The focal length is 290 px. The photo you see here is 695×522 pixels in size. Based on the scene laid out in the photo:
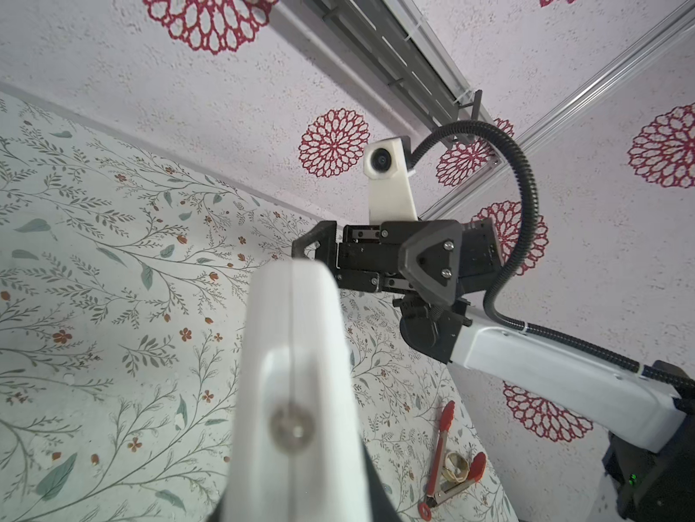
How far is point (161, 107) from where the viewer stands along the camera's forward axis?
18.70 inches

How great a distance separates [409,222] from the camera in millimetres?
282

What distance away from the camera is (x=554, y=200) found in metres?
0.821

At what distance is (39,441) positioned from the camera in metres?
0.218

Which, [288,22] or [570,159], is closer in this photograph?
[288,22]

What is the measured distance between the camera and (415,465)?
1.821 ft

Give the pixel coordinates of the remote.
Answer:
(296, 361)

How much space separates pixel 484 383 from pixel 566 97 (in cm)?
70.5

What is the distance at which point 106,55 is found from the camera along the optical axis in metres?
0.391

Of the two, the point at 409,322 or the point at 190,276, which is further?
the point at 190,276

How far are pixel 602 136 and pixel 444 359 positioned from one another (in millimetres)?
737

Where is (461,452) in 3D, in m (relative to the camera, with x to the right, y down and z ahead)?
(0.240, 0.388, 0.680)

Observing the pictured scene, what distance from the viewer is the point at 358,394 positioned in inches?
21.31

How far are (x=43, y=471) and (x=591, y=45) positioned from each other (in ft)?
3.604

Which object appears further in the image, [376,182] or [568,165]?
[568,165]

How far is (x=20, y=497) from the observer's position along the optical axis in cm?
19.6

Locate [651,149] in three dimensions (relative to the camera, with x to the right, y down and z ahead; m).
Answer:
(0.637, -0.222, 0.725)

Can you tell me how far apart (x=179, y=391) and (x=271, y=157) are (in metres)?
0.486
